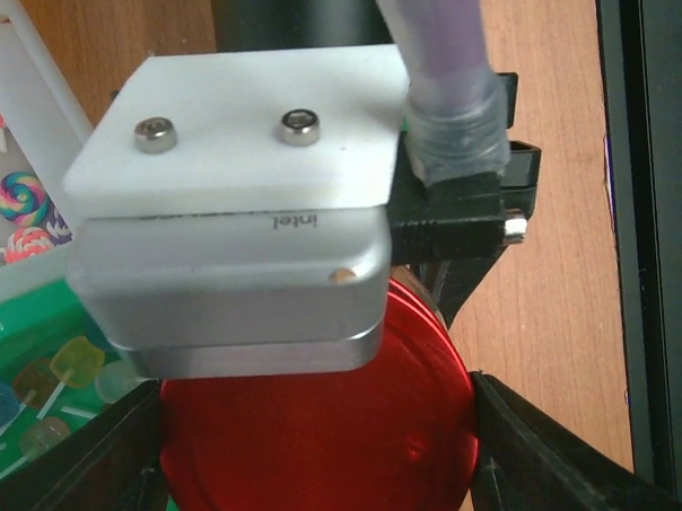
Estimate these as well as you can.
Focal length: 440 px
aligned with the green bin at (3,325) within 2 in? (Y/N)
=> N.
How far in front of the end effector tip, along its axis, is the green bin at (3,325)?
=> 42 mm.
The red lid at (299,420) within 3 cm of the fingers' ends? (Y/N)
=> Y.
